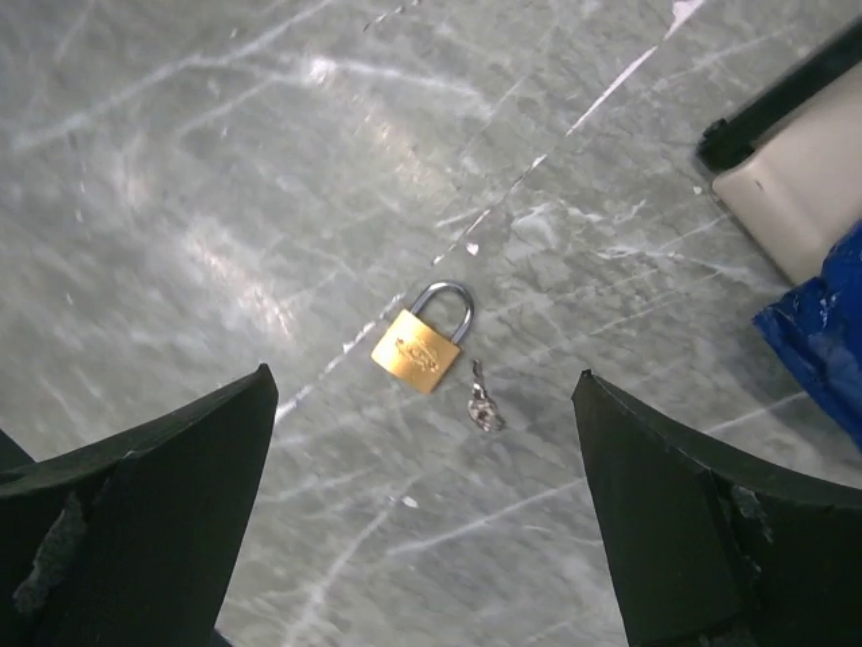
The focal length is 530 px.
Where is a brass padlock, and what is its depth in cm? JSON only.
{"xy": [411, 351], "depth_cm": 27.4}
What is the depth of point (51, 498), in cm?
6.6
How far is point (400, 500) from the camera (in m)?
0.293
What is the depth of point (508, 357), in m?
0.285
